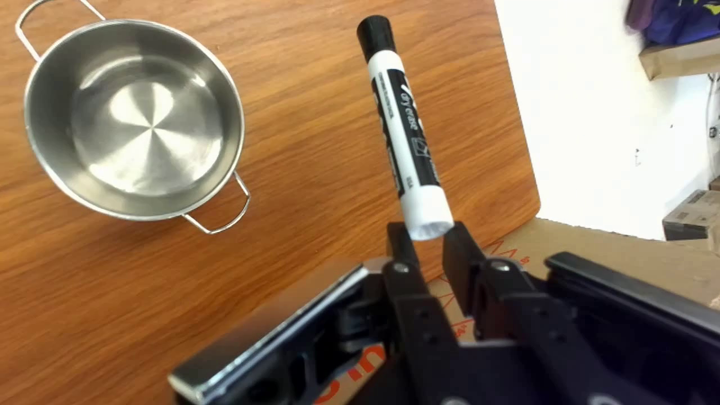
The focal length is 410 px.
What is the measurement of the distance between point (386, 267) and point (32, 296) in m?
0.24

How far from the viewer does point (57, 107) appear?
0.22m

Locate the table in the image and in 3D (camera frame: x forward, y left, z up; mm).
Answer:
[304,168], at (306, 42, 27)

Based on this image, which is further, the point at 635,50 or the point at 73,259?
the point at 635,50

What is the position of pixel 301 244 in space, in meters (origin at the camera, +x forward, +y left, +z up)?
(0.313, 0.045, -0.030)

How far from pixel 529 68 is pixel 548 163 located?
0.33 m

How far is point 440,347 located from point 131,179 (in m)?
0.24

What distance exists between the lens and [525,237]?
38.7cm

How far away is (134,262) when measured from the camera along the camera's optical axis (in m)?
0.27

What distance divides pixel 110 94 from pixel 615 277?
273 mm

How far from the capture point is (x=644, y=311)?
0.347 ft

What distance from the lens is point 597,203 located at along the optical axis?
1.57m

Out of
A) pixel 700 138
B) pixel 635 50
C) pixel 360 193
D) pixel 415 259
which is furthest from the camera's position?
pixel 700 138

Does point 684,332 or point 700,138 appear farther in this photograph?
point 700,138

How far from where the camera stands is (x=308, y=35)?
0.29 m

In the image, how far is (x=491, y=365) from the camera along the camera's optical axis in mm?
89

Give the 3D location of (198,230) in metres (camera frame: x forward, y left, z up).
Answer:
(0.281, 0.110, -0.018)

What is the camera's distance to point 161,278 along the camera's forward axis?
27.5cm
